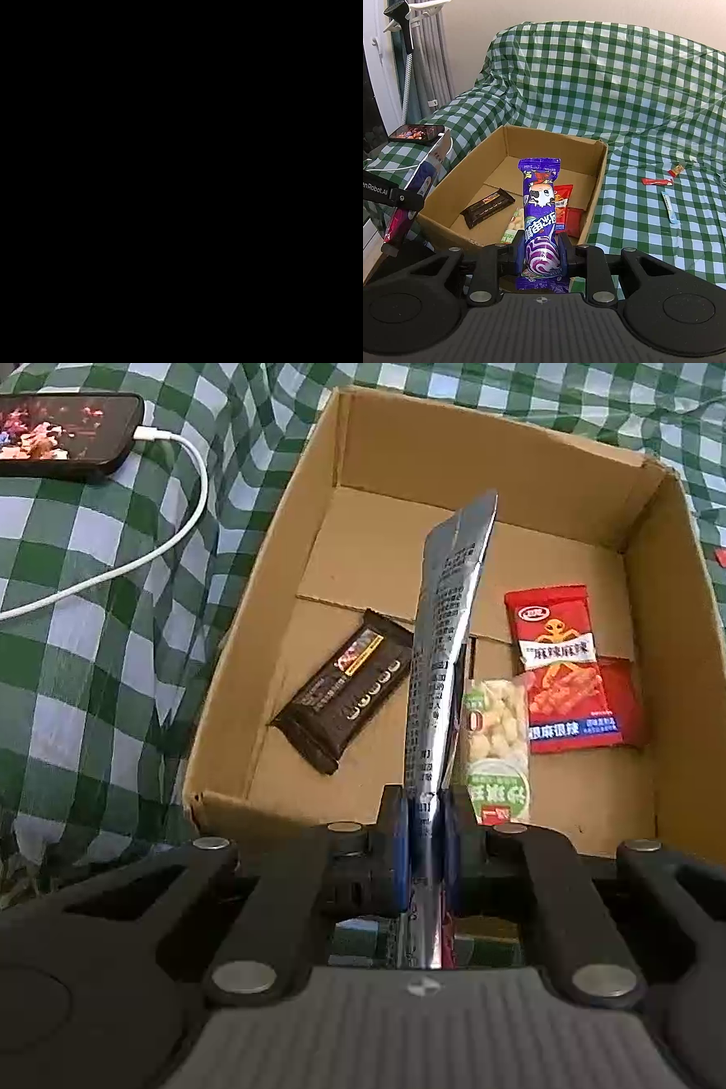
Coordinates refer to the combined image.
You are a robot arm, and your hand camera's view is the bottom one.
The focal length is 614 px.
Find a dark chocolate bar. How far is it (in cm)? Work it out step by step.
Location: (347, 690)
Endpoints: (322, 665), (377, 712)
Span in pixels = sqrt((377 - 322)**2 + (712 - 665)**2) = 72 px
Physical span ~ 4.6 cm
Distance from the camera = focal length * physical span / span in pixels = 614 * 4.6 / 72 = 39.2 cm
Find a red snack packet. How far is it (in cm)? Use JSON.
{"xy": [569, 669], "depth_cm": 41.7}
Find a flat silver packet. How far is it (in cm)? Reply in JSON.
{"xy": [446, 644], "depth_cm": 14.9}
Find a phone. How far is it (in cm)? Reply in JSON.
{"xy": [26, 436], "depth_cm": 29.4}
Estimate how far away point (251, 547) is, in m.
0.497
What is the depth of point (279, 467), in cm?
56.3
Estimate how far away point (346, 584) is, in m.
0.449
